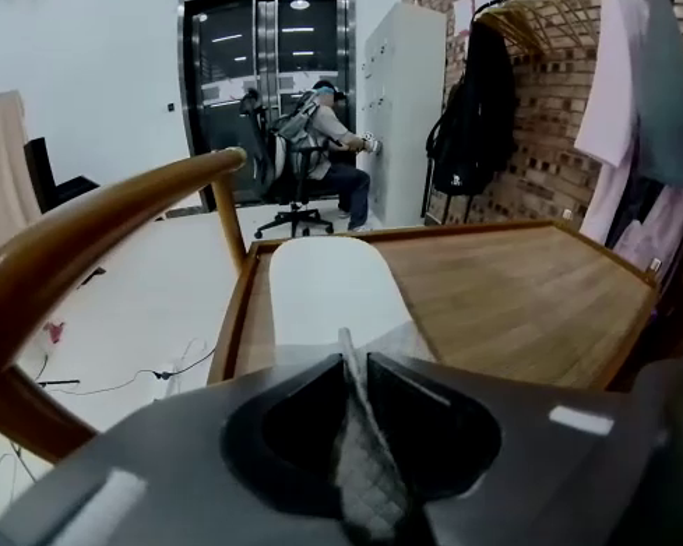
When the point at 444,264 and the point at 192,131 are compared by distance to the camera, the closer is the point at 444,264.
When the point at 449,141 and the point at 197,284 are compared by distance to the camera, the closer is the point at 449,141.
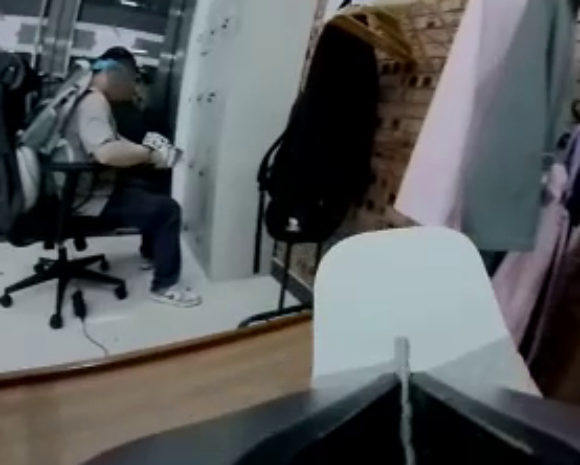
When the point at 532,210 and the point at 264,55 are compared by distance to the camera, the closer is the point at 532,210.
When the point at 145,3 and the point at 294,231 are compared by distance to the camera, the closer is the point at 294,231.
